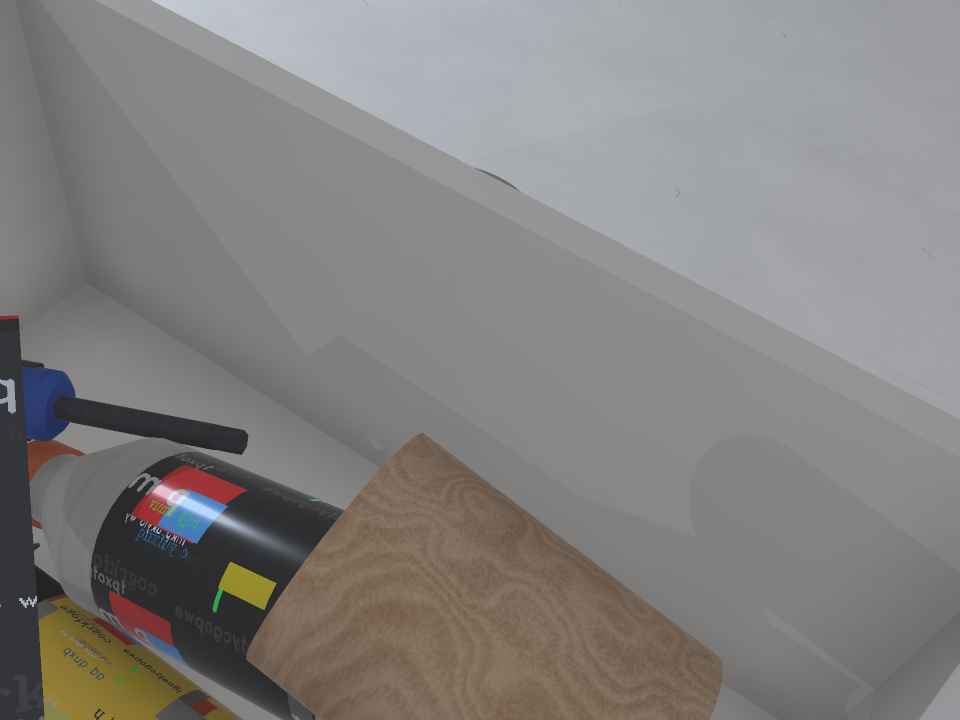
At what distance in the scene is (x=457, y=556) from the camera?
0.20 m

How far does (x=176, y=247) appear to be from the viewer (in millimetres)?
414

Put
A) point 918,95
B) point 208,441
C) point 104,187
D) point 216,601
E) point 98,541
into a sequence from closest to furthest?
1. point 216,601
2. point 98,541
3. point 208,441
4. point 104,187
5. point 918,95

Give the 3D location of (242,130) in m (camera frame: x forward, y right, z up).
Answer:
(0.342, -0.080, 0.077)

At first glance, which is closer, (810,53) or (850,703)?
(850,703)

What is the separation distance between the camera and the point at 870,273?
0.56m

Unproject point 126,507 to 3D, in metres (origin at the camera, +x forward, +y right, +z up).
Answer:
(0.305, -0.106, -0.044)

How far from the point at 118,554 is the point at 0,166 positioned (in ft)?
0.61

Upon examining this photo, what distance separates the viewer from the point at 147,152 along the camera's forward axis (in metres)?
0.38

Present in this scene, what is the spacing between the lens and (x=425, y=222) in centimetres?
31.9

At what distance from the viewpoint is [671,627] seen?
217mm

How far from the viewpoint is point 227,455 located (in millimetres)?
430

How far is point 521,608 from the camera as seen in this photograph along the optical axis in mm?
200

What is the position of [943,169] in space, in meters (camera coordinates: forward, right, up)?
(0.627, 0.287, 0.118)

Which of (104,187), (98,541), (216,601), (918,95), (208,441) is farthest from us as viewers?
(918,95)

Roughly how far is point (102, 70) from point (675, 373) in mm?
231

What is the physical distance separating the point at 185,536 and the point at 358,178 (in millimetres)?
122

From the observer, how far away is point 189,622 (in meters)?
0.28

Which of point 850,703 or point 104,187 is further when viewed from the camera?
point 104,187

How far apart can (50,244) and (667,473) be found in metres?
0.29

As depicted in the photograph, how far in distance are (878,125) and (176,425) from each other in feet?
1.65

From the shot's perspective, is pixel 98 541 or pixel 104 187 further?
pixel 104 187

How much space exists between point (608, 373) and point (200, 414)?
20.6 cm
